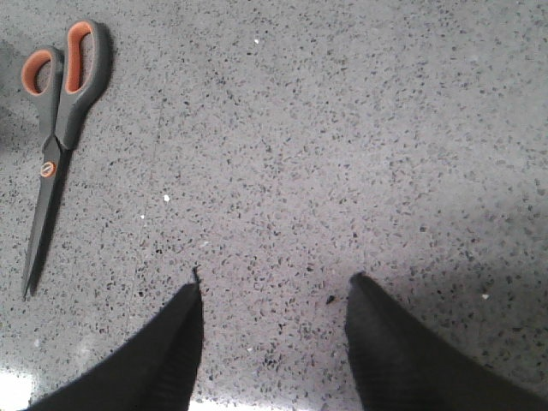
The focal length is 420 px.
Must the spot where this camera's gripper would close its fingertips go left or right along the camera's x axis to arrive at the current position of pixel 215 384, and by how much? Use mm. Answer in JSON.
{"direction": "left", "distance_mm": 30}

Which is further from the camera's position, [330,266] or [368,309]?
[330,266]

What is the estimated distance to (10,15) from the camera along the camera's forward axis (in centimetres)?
37.2

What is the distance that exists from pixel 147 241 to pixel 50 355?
84 millimetres

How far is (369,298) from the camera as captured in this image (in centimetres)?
9.8

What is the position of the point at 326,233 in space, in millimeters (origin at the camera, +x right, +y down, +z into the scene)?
(24, 18, 206)

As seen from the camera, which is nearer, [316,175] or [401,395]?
[401,395]

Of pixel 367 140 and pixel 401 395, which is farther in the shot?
pixel 367 140

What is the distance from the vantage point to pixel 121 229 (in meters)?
0.25

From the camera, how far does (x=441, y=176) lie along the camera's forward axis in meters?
0.20

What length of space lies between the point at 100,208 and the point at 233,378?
134mm

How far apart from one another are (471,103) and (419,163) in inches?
1.50

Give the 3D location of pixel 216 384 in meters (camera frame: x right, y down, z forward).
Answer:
(-0.029, 0.089, 0.201)

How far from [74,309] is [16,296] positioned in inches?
1.88

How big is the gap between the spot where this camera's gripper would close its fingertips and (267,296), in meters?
0.09

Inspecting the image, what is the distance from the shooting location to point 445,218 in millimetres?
189

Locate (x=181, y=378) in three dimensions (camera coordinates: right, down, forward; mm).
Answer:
(-21, 39, 90)

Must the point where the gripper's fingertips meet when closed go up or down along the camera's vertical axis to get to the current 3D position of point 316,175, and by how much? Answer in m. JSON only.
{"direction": "up", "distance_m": 0.043}

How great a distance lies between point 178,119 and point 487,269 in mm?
191

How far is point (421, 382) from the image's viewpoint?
0.07 meters

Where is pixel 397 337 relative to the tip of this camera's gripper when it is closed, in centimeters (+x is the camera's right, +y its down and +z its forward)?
(2.3, -0.5, -3.6)

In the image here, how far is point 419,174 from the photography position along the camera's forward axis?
0.656ft

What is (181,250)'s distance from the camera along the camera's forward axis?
0.760 ft

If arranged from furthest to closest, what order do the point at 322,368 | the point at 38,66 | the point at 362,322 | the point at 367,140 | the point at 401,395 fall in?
the point at 38,66
the point at 367,140
the point at 322,368
the point at 362,322
the point at 401,395

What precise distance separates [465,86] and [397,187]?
0.06 metres

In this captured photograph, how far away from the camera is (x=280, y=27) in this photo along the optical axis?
0.854 feet

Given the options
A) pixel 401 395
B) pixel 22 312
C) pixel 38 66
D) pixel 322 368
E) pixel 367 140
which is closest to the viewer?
pixel 401 395
